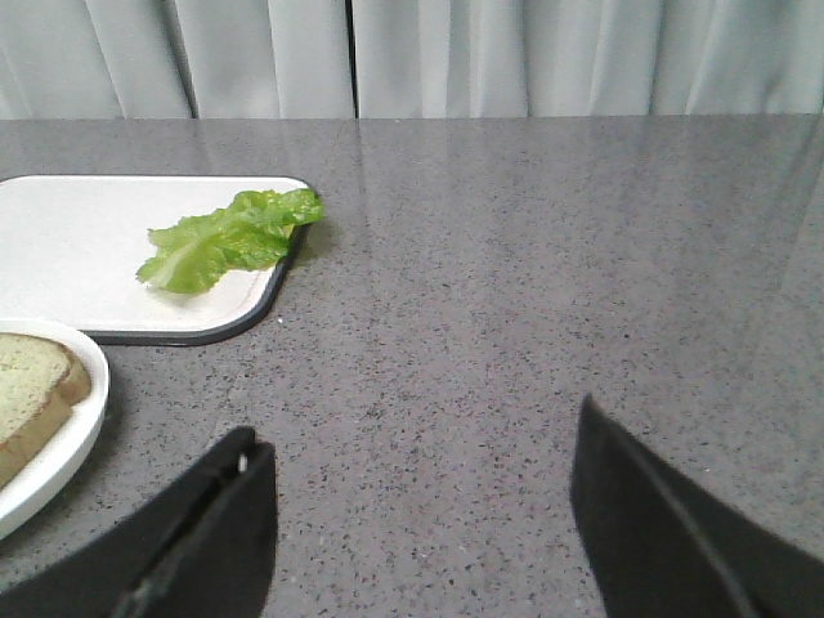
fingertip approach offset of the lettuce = 365 mm
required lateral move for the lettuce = Left
